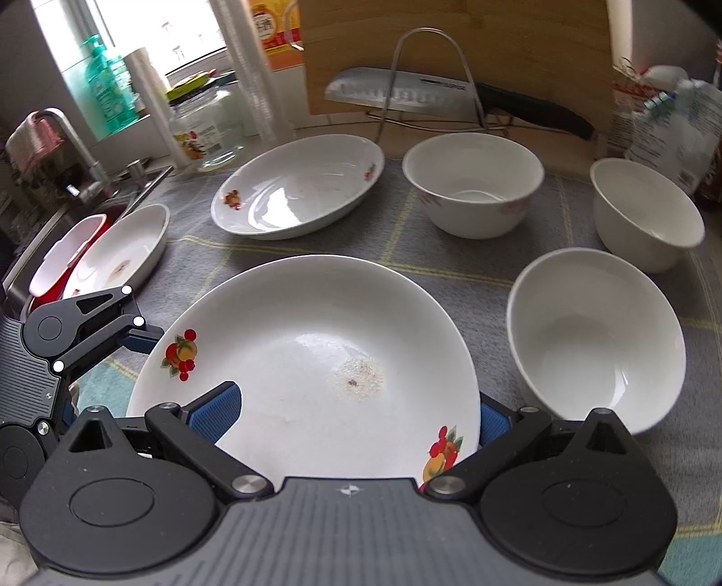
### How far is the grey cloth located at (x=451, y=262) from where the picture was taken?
That's 0.244 metres.

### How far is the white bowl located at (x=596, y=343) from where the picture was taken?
That's 0.167 metres.

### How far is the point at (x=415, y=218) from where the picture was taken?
That's 0.282 metres.

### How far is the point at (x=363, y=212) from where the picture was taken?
That's 0.302 metres.

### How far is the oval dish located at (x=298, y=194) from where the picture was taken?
That's 0.340 metres.

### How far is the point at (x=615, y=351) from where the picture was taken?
That's 0.157 metres.

